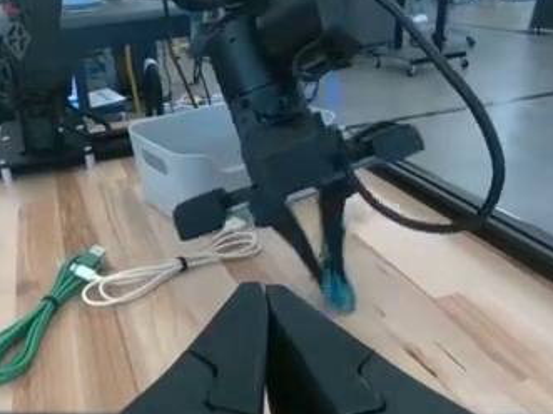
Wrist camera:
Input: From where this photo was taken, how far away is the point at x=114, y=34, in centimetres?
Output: Approximately 106.6 centimetres.
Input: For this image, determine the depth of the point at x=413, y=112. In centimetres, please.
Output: About 377.5 centimetres from the camera.
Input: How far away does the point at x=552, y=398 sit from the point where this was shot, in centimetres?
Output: I'd say 33.6 centimetres.
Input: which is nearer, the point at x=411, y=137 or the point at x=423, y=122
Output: Looks like the point at x=411, y=137.
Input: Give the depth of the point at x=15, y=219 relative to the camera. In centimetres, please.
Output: The point at x=15, y=219 sits about 55.3 centimetres away.
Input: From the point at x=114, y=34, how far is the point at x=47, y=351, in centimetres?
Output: Straight line: 84.7 centimetres.
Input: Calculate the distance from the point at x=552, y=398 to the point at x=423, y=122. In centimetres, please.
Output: About 345.8 centimetres apart.
